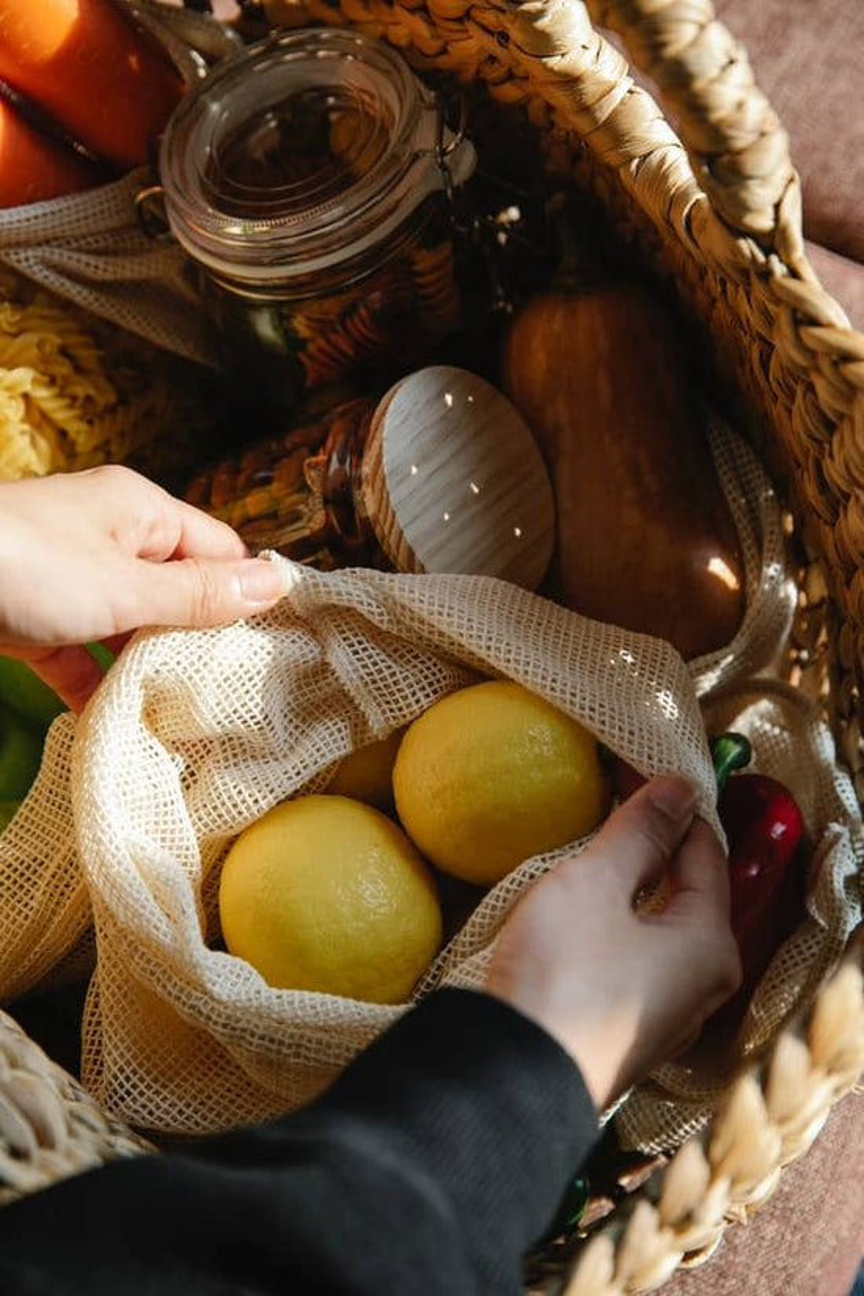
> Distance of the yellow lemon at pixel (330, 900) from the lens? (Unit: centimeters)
53.0
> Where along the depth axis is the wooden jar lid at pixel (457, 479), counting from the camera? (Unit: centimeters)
62.5
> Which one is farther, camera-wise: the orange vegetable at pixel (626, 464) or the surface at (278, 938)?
orange vegetable at pixel (626, 464)
